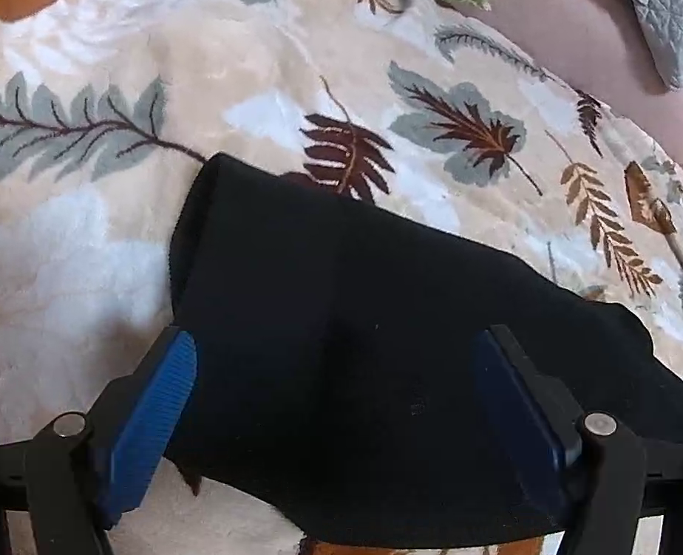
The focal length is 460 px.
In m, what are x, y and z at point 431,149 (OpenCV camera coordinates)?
(0.062, -0.086, 0.297)

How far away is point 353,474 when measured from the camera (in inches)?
5.85

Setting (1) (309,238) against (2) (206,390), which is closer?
(2) (206,390)

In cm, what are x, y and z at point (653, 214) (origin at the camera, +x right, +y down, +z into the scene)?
(38.9, -6.3, 46.7)

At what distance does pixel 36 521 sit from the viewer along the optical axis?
0.166 feet

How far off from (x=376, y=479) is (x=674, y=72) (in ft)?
2.327

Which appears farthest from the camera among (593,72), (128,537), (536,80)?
(593,72)

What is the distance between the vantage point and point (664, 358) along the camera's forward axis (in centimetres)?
33.0

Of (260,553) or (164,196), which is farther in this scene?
(164,196)

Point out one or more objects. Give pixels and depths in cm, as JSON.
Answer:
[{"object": "cream blanket", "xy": [26, 185], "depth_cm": 14.7}, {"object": "mauve sheet", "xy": [565, 23], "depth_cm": 51.7}]

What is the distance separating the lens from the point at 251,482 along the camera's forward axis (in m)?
0.140

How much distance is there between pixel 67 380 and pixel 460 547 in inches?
6.49

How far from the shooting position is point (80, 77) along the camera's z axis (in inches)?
7.21

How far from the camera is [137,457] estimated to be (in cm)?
7.7

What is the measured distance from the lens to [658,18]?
453 mm

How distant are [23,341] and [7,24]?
18.0cm

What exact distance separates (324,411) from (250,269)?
0.056 m

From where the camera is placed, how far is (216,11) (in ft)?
0.662
